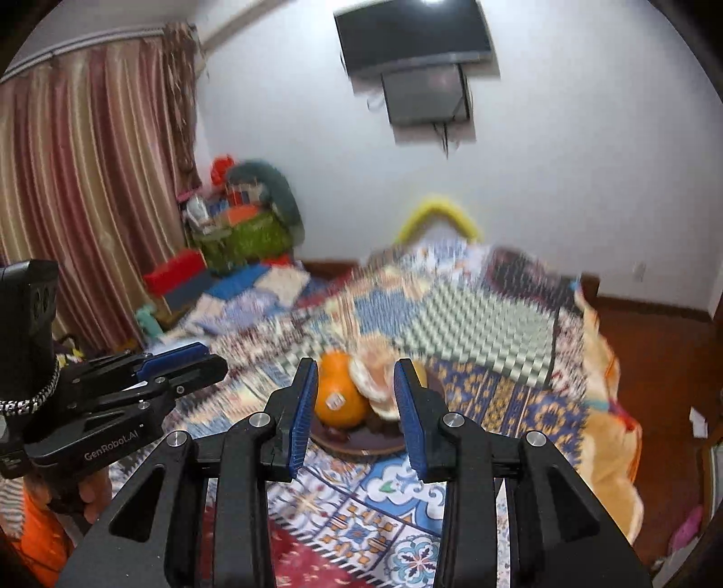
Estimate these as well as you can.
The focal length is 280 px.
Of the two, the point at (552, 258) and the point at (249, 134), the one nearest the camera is the point at (552, 258).
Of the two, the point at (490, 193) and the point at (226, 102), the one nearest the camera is the point at (490, 193).
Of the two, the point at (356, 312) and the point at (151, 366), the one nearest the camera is the point at (151, 366).
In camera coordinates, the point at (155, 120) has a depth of 1.3 m.
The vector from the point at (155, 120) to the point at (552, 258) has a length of 2.7 m.
